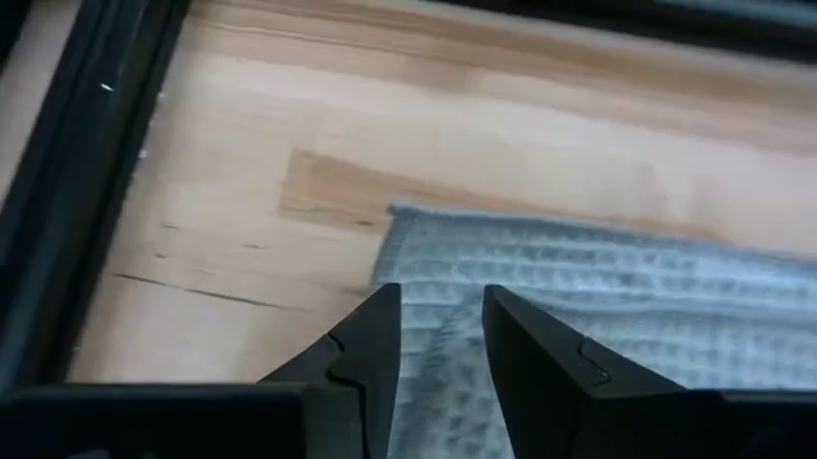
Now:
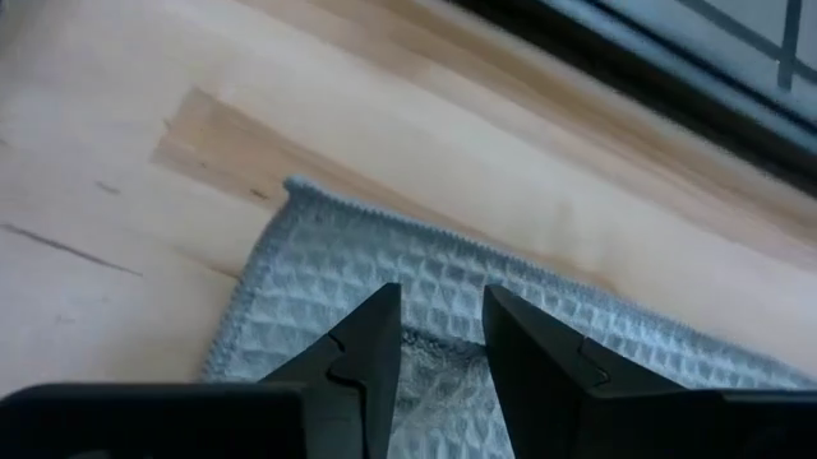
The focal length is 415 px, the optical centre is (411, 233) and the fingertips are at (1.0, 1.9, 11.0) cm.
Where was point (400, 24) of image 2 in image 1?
[446, 45]
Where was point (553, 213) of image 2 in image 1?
[636, 179]
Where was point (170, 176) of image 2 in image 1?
[293, 225]
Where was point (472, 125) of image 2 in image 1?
[535, 117]
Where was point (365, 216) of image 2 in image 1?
[459, 221]
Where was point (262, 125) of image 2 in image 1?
[355, 165]
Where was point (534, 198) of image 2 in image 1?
[612, 168]
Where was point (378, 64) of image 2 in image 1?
[435, 86]
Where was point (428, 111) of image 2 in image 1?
[490, 115]
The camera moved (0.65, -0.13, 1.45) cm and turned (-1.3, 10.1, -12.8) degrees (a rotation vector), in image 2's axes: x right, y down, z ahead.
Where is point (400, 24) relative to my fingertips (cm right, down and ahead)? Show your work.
Match in image 1: (446, 45)
Lens distortion: small
With the camera's turn undone = (446, 45) rotated by (1.3, -10.1, 12.8) degrees = (415, 40)
Parallax in y = 40 - 24 = 16 px
Pixels from centre = 40 - 233 = -193 px
Depth = (focal length × move down - pixels from centre × move ahead) / parallax = (415 × (-0.13) - (-193) × 1.45) / 16 = (-53.95 - (-279.85)) / 16 = 225.9 / 16 = 14.1 cm
Right of the camera = (x - centre x) × depth / focal length = (400 - 411) × 14.1 / 415 = -0.4 cm
Down from the camera = (y - centre y) × depth / focal length = (24 - 233) × 14.1 / 415 = -7.1 cm
Offset = (right, down, depth) - fingertips = (-0.4, -7.1, 14.1) - (1.0, 1.9, 11.0) = (-1.4, -9.0, 3.1) cm
Between the fingers? no
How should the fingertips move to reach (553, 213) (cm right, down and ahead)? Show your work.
Match in image 1: (636, 179)
Lens distortion: small
With the camera's turn undone = (636, 179) rotated by (1.3, -10.1, 12.8) degrees = (556, 214)
Parallax in x = 556 - 553 = 3 px, too small to triangulate
Estimated depth ≈ 14.6 cm
Right of the camera = (x - centre x) × depth / focal length = (553 - 411) × 14.6 / 415 = 5.0 cm
Down from the camera = (y - centre y) × depth / focal length = (213 - 233) × 14.6 / 415 = -0.7 cm
Offset = (right, down, depth) - fingertips = (5.0, -0.7, 14.6) - (1.0, 1.9, 11.0) = (4.0, -2.6, 3.6) cm
Between the fingers? no
